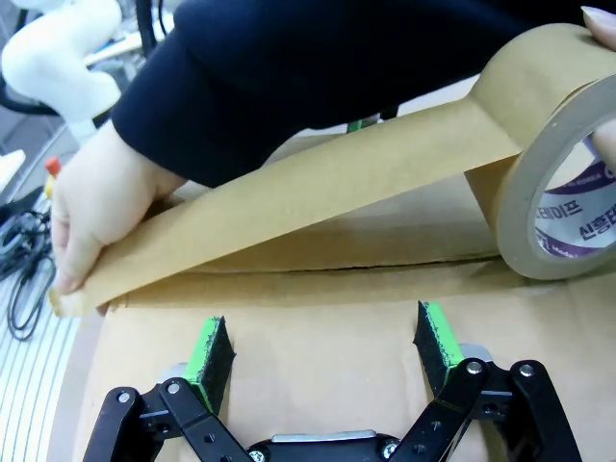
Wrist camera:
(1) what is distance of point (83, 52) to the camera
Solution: 44.8 centimetres
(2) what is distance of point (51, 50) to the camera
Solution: 36.5 centimetres
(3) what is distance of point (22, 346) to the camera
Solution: 47.5 centimetres
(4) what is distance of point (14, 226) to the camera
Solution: 63.3 centimetres
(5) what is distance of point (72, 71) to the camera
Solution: 42.6 centimetres
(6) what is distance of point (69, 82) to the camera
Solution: 43.0 centimetres
